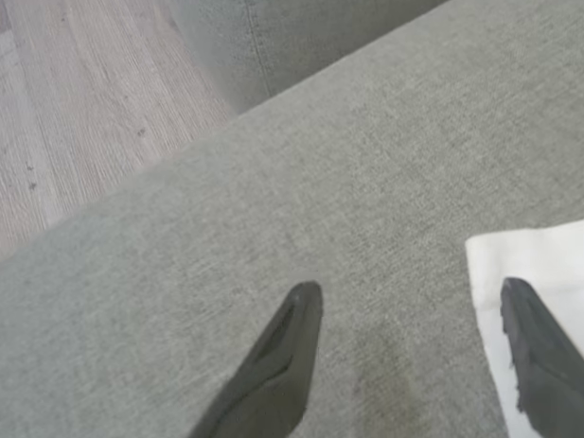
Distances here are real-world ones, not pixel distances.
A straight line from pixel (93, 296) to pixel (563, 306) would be 13 centimeters long.
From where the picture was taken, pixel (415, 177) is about 13 centimeters away.
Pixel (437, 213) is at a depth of 12 centimeters.
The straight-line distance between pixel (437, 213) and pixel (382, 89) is 6 centimeters.
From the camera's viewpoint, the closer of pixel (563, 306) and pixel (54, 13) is pixel (563, 306).
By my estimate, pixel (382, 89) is 16 centimeters from the camera.
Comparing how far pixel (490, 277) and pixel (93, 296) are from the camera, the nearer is pixel (490, 277).
